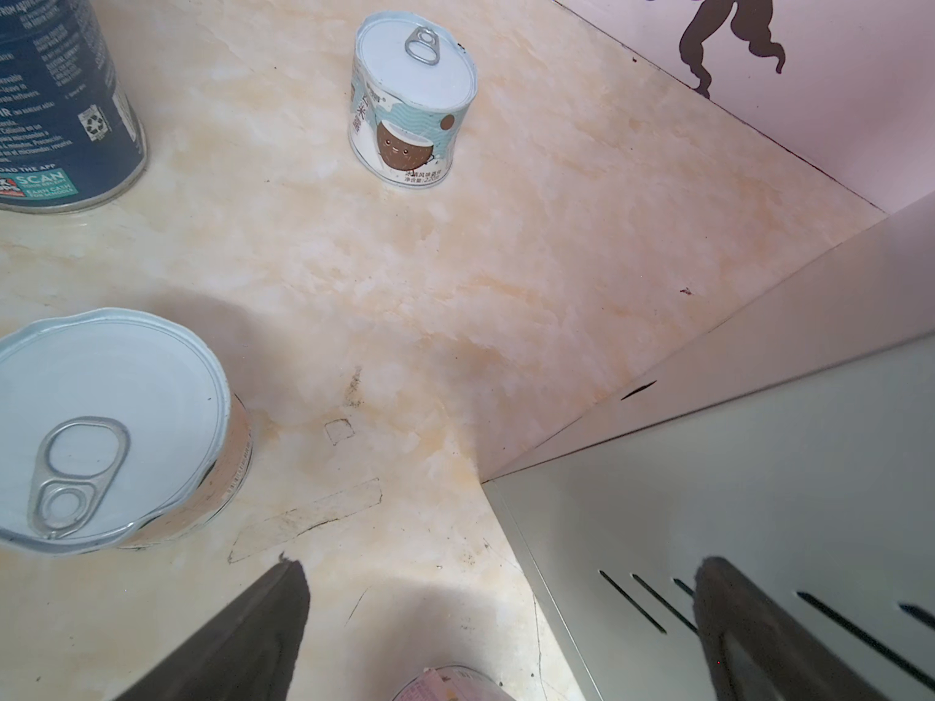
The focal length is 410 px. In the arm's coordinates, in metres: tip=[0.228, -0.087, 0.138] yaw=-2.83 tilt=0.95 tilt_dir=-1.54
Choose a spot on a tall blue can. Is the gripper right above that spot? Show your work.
Tall blue can: pixel (21, 126)
Going straight down, the gripper lands at: (398, 572)
Gap right in the image ~ -0.170 m
Gap up in the image ~ 0.153 m
Image right, in the arm's axes = (cos(yaw), sin(yaw)) = (cos(-2.83), sin(-2.83)) = (-0.952, -0.307)
Image up, in the arm's axes = (-sin(yaw), cos(yaw)) = (0.307, -0.952)
Move = gap right * image right + gap up * image up = -0.170 * (-0.952, -0.307) + 0.153 * (0.307, -0.952) = (0.209, -0.093) m
Target = tip + move = (0.228, -0.087) + (0.209, -0.093) = (0.437, -0.180) m
Distance to move = sqrt(0.209**2 + (-0.093)**2) = 0.229 m
Lined up (within 0.02 m)? 0.229 >= 0.02, so no
